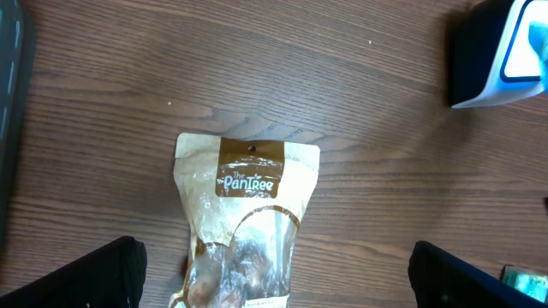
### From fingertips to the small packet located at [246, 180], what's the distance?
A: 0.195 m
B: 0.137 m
A

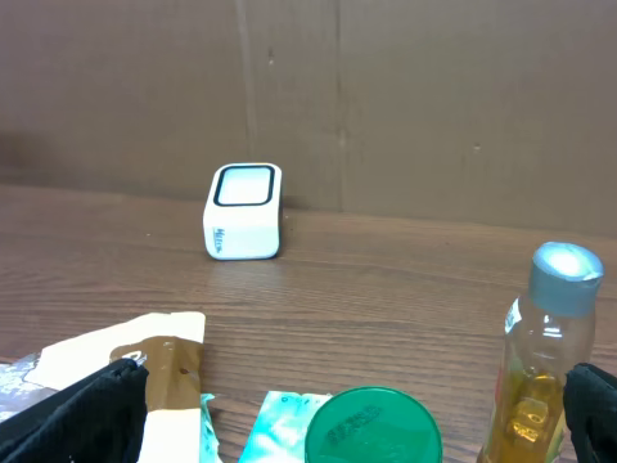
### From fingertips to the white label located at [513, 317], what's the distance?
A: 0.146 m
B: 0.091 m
A

